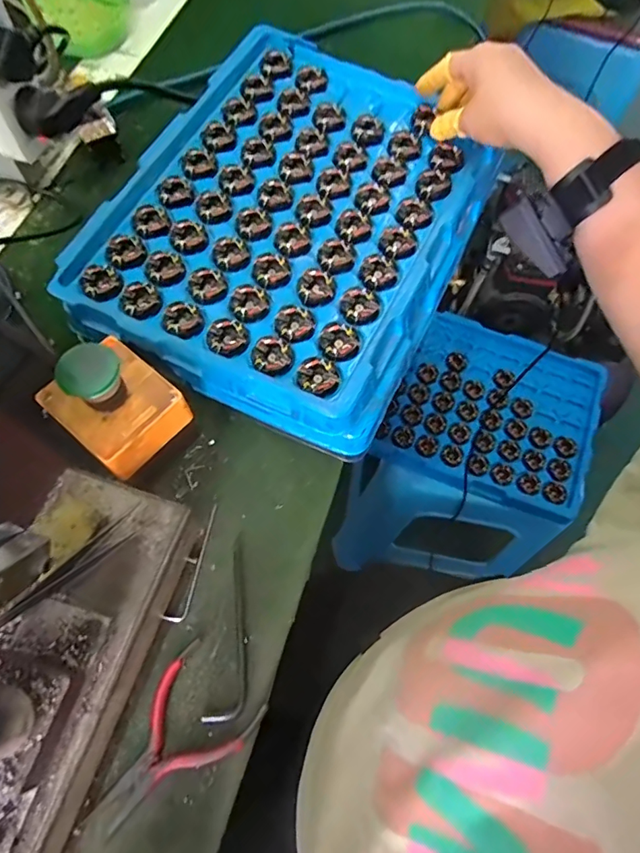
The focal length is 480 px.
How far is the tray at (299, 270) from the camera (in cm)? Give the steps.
Opposite edges: (357, 65), (194, 391)
Real size across the view ≈ 32.4 cm
Size in pixels = sqrt((357 - 194)^2 + (391 - 65)^2) = 364 px
Distance = focal length * real size / size in pixels = 480 * 32.4 / 364 = 42.7 cm
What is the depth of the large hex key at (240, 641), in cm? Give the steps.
Opposite edges: (241, 538), (205, 725)
Real size across the view ≈ 13.7 cm
Size in pixels = sqrt((241 - 205)^2 + (725 - 538)^2) = 190 px
Distance = focal length * real size / size in pixels = 480 * 13.7 / 190 = 34.6 cm
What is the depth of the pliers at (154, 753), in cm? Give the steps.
Opposite edges: (83, 826), (265, 705)
Real size across the view ≈ 14.2 cm
Size in pixels = sqrt((265 - 83)^2 + (826 - 705)^2) = 219 px
Distance = focal length * real size / size in pixels = 480 * 14.2 / 219 = 31.1 cm
